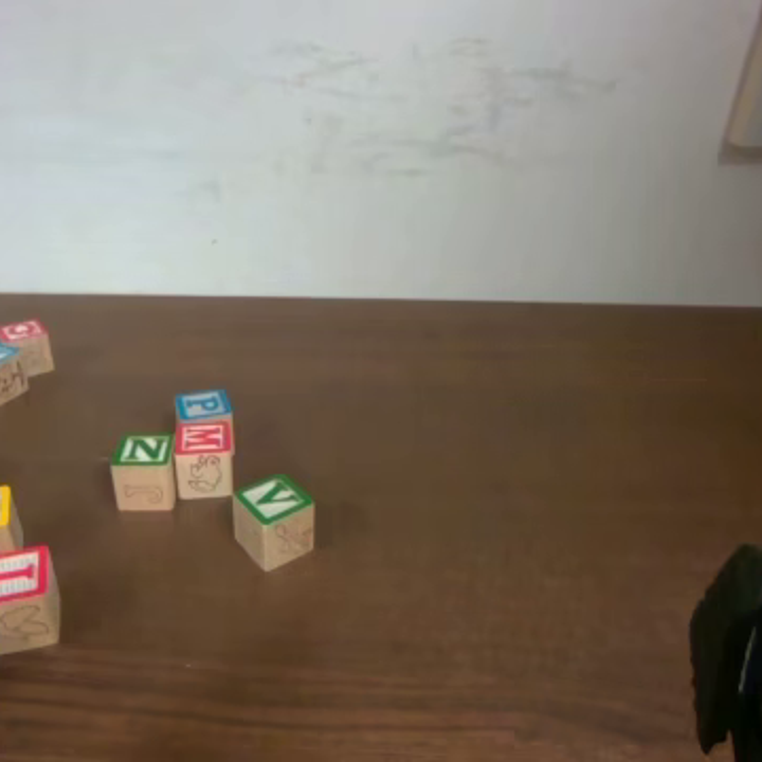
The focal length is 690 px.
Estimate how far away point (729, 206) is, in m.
0.57
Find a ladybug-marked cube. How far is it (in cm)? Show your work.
Pixel: (271, 506)
Opposite edges: (256, 484), (293, 558)
Span in pixels = √((293 - 256)² + (558 - 484)²) = 83 px
Real span ≈ 4.0 cm
Distance from the camera = focal length · real span / span in pixels = 690 · 4.0 / 83 = 33.3 cm
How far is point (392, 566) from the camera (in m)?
0.34
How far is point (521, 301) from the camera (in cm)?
62.4
